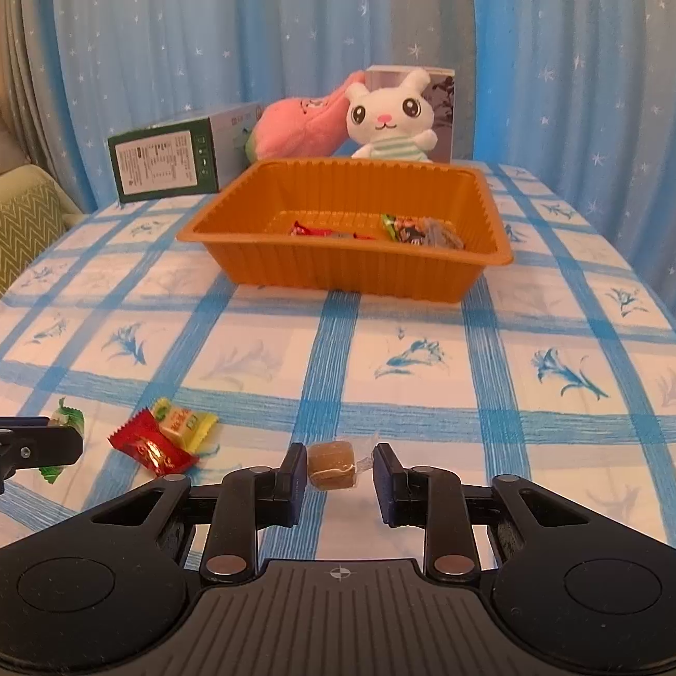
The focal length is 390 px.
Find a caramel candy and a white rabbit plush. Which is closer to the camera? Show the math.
Caramel candy: pixel (330, 464), depth: about 13.4 cm
White rabbit plush: pixel (390, 125), depth: about 45.0 cm
Depths: 13.4 < 45.0
Closer: caramel candy
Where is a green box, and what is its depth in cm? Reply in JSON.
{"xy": [164, 161], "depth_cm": 52.4}
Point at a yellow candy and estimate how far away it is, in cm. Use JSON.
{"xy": [182, 419], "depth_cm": 22.9}
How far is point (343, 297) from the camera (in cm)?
33.7
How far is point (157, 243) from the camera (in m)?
0.434
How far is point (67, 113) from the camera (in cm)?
91.8
